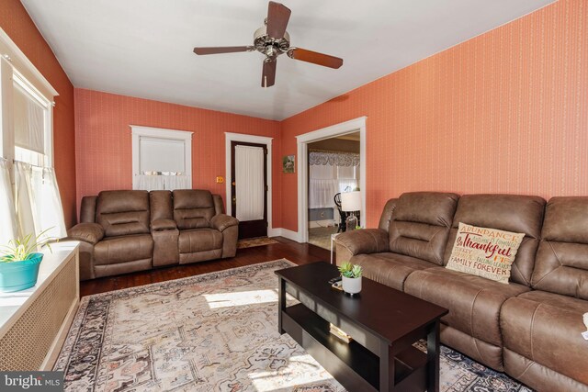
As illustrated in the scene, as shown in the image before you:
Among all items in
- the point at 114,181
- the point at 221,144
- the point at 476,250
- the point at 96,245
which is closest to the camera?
the point at 476,250

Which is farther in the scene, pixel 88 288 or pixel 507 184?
pixel 88 288

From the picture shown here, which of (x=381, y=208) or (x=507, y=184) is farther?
(x=381, y=208)

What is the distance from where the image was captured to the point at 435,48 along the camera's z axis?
2.82m

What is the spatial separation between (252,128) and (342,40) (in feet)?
10.7

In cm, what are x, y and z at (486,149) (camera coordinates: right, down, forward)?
(190, -46, 257)

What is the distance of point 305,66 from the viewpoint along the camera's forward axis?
318 centimetres

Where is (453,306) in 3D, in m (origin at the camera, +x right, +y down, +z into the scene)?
(1.08, 0.74, 1.76)

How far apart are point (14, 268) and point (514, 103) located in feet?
12.9

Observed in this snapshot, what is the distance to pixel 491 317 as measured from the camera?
5.17 feet

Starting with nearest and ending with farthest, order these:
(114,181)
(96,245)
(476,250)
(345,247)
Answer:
(476,250) → (345,247) → (96,245) → (114,181)

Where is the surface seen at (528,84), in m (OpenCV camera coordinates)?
(2.06, -0.97, 2.28)

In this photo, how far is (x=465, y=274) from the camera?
2.05m

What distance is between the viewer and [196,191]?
4578 millimetres

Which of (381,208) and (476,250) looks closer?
(476,250)

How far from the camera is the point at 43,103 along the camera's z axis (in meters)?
2.68

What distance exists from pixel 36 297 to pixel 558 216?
3500 mm

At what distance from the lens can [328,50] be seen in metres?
2.81

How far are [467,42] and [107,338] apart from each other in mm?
4254

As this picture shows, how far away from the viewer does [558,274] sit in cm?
178

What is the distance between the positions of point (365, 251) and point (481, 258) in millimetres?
998

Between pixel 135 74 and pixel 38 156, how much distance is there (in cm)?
157

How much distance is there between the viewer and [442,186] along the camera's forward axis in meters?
2.94
